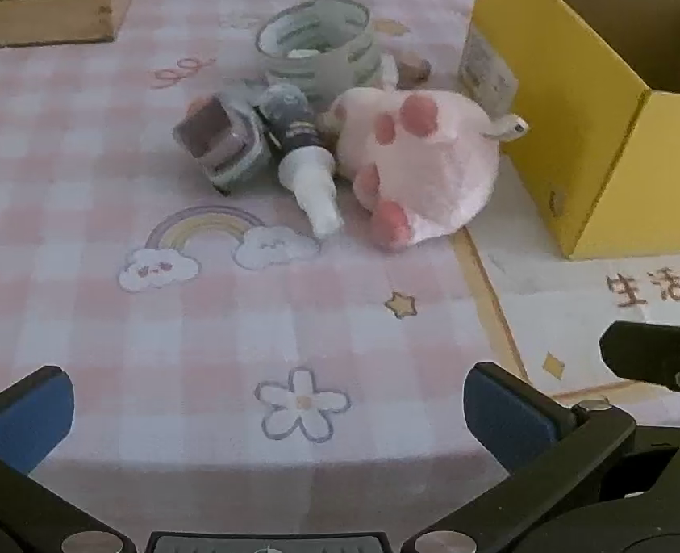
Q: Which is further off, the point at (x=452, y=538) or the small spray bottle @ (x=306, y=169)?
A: The small spray bottle @ (x=306, y=169).
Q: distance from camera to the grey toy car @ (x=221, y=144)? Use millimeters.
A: 310 millimeters.
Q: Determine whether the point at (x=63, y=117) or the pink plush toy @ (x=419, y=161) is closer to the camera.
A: The pink plush toy @ (x=419, y=161).
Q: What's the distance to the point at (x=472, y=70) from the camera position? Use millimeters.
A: 457 millimeters.
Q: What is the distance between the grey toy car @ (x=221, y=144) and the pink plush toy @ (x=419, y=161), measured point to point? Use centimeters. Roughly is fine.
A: 10 centimeters.
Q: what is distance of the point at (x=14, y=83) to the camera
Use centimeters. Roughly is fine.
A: 40 centimeters.
